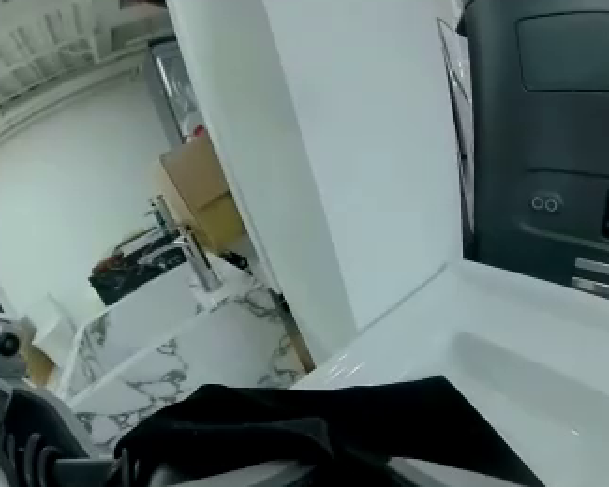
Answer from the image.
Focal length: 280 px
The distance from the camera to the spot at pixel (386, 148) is 31.6cm.
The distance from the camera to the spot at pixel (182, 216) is 142.9cm.
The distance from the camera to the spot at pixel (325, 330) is 42.3cm.
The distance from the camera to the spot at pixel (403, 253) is 35.4cm.
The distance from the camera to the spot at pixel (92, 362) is 65.6cm.
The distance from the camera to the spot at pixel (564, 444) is 15.5cm.
